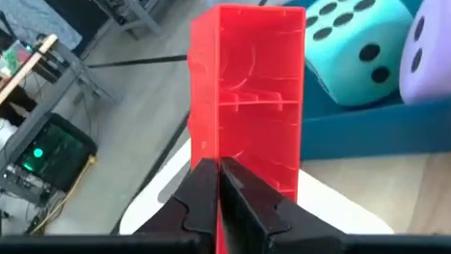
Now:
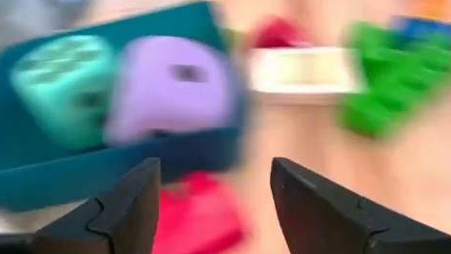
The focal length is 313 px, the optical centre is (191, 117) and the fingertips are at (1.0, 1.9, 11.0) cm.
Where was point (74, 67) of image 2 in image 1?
[351, 18]
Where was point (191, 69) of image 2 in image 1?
out of view
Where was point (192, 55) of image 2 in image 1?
out of view
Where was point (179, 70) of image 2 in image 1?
out of view
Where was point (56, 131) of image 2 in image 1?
[331, 87]
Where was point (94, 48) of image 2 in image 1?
out of view
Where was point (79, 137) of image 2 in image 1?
[356, 93]
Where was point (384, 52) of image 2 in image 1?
out of view
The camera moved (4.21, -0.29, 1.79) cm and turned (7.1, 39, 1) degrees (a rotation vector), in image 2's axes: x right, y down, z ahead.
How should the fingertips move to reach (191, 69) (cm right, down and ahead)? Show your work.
Same point in image 1: out of view, so can't triangulate
Estimated depth ~ 23.0 cm
Right of the camera = (x - centre x) * depth / focal length = (191 - 191) * 23.0 / 313 = 0.0 cm
Down from the camera = (y - centre y) * depth / focal length = (69 - 117) * 23.0 / 313 = -3.5 cm
Offset = (right, down, depth) - fingertips = (0.0, -3.5, 23.0) - (1.0, 1.9, 11.0) = (-1.0, -5.4, 12.0) cm
If I closed now, would that point be between the fingertips? no
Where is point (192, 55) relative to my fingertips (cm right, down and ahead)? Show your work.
Same point in image 1: out of view, so can't triangulate
Estimated depth ~ 24.1 cm
Right of the camera = (x - centre x) * depth / focal length = (192 - 191) * 24.1 / 313 = 0.1 cm
Down from the camera = (y - centre y) * depth / focal length = (55 - 117) * 24.1 / 313 = -4.8 cm
Offset = (right, down, depth) - fingertips = (0.1, -4.8, 24.1) - (1.0, 1.9, 11.0) = (-0.9, -6.7, 13.1) cm
If I closed now, would that point be between the fingertips? no
